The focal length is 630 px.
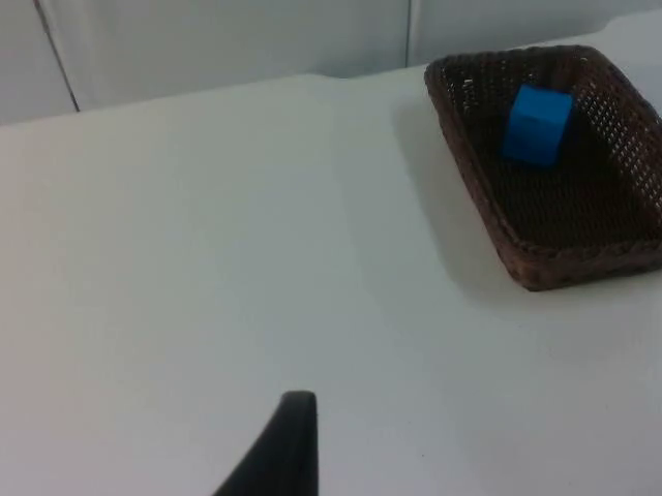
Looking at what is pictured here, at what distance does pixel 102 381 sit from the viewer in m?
0.476

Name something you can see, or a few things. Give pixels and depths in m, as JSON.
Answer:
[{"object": "basket", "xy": [548, 209], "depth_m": 0.583}, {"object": "blue cube", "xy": [538, 124], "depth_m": 0.578}]

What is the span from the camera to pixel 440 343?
19.42 inches

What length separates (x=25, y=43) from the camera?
0.648 metres

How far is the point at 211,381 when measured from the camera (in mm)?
474

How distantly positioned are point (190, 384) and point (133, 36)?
0.401 meters

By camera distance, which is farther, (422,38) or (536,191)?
(422,38)

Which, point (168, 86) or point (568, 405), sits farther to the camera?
point (168, 86)

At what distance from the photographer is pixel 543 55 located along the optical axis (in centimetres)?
65.6

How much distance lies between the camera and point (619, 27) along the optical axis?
2.718ft

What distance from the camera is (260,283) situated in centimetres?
54.0

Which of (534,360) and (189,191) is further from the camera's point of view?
(189,191)

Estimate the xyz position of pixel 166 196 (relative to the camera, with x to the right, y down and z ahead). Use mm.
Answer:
(-165, -61, 619)

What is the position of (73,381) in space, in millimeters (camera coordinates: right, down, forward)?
(-194, 91, 476)

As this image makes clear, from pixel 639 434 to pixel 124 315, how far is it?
15.55 inches

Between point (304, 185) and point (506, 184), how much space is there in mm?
195

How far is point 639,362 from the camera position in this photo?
47.8cm

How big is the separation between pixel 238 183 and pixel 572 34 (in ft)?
1.692
